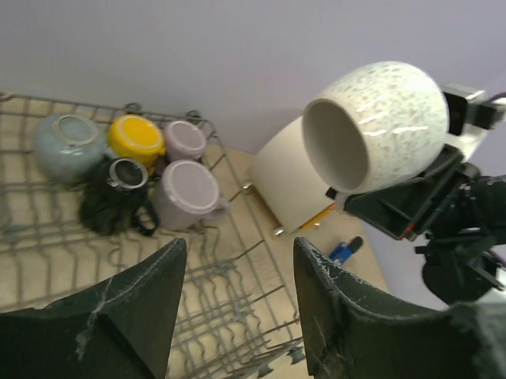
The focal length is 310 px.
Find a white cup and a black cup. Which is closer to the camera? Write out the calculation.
White cup: pixel (375, 129), depth ≈ 19.8 cm
Black cup: pixel (115, 195), depth ≈ 39.7 cm
Compare the depths: 19.8 < 39.7
Closer: white cup
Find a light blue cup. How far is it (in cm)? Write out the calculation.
Pixel: (69, 141)
Opposite edges: (42, 170), (92, 121)
Apparent size = √((92 − 42)² + (170 − 121)²) = 70 px
Actual size ≈ 9.7 cm
Distance from the camera = focal length × actual size / apparent size = 310 × 9.7 / 70 = 43.0 cm
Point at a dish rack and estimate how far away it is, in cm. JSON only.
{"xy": [231, 332], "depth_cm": 50.7}
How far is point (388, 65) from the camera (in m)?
0.218
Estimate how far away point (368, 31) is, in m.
0.583
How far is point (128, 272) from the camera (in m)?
0.098
